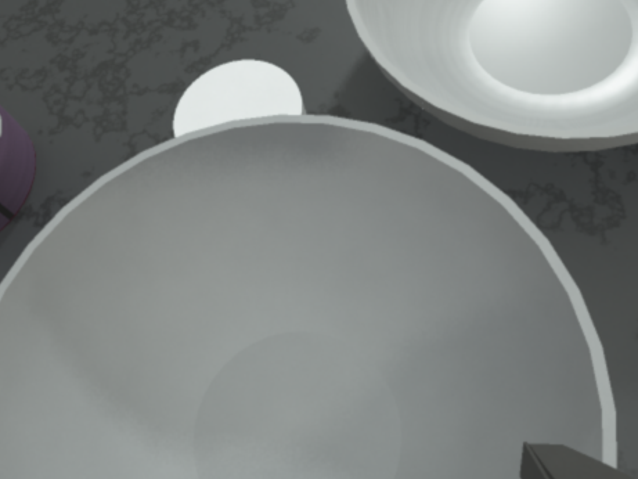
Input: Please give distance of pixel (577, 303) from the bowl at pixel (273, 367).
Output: 11.1 cm
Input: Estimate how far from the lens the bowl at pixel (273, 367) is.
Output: 24.7 cm
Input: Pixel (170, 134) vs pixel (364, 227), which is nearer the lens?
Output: pixel (364, 227)
